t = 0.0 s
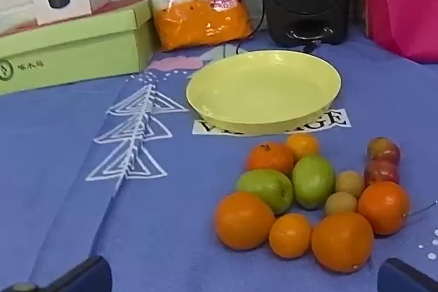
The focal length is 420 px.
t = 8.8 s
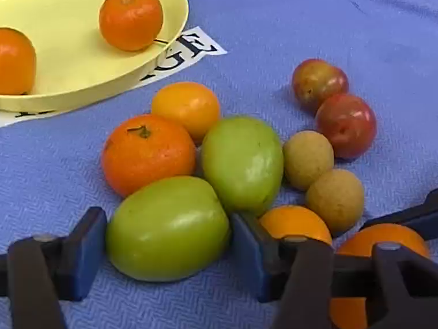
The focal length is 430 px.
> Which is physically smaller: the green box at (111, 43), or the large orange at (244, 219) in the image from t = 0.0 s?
The large orange
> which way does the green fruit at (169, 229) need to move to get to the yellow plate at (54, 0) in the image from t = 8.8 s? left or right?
Left
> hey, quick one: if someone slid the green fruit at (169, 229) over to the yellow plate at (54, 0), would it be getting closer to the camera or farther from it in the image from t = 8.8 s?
Farther
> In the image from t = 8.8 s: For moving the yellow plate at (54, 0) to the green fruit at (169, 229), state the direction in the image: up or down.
Down
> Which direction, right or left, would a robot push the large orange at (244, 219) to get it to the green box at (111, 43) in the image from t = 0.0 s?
Left
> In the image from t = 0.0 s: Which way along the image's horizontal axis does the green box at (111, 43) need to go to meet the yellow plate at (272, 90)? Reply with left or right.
Right
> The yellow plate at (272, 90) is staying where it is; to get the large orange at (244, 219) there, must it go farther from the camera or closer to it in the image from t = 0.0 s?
Farther
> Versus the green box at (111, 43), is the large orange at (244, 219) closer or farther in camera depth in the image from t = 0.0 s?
Closer
